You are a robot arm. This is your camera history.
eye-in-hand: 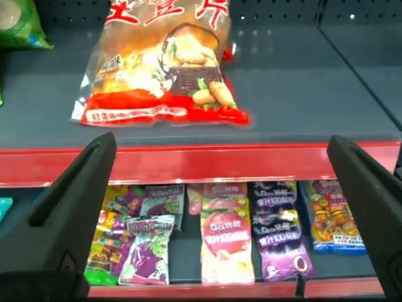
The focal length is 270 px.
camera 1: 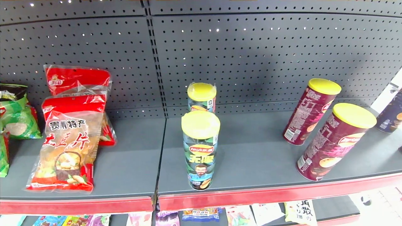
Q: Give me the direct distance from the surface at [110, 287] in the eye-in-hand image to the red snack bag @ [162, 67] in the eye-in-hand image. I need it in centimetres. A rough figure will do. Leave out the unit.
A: 49
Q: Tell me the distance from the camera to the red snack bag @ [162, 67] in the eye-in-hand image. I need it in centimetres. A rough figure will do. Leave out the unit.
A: 28
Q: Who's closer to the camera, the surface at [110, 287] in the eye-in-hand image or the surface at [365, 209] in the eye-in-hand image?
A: surface at [365, 209] in the eye-in-hand image
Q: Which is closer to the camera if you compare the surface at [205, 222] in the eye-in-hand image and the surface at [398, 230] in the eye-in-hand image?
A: surface at [398, 230] in the eye-in-hand image
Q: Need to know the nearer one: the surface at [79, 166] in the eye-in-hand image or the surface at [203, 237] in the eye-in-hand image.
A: surface at [79, 166] in the eye-in-hand image
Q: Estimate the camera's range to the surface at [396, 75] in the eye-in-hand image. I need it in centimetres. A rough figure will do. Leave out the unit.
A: 37
